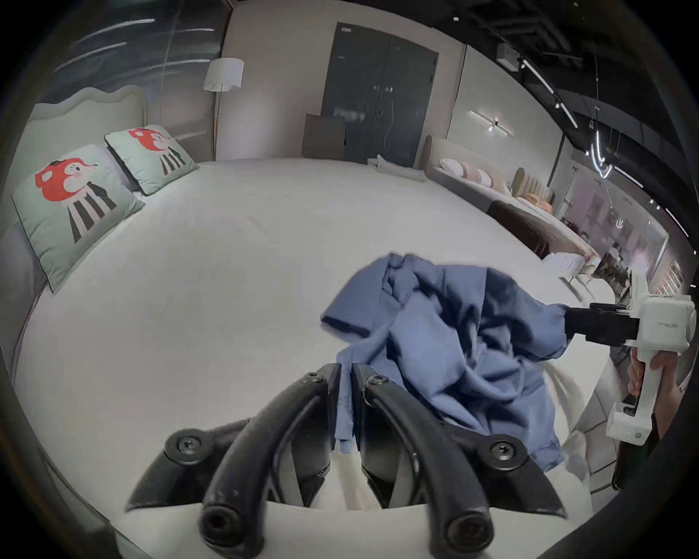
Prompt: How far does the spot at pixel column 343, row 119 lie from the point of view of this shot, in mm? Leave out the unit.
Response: 1537

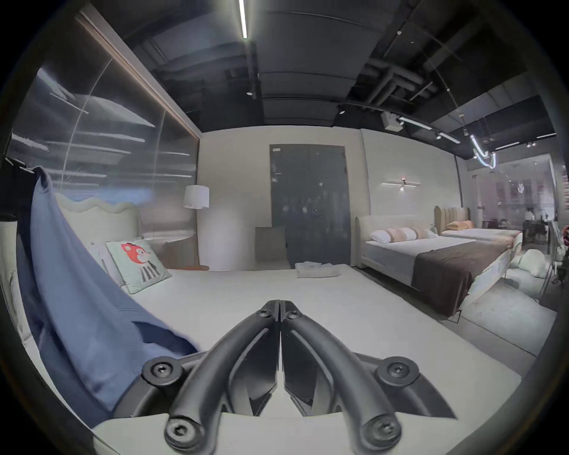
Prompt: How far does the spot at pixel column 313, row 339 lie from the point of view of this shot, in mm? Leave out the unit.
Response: 68

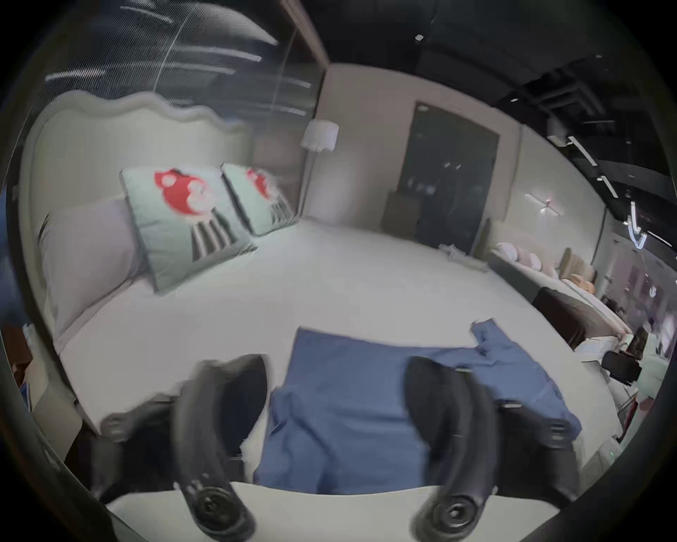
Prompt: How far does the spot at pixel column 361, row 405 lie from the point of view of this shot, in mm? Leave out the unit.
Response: 260

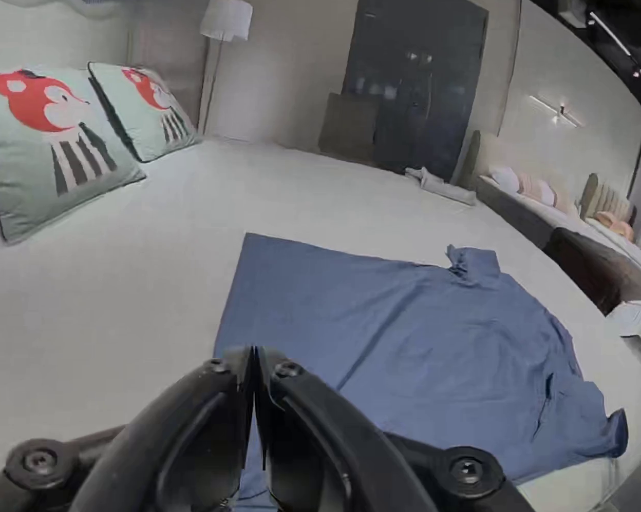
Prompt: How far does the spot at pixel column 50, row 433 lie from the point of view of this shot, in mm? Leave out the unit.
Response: 147

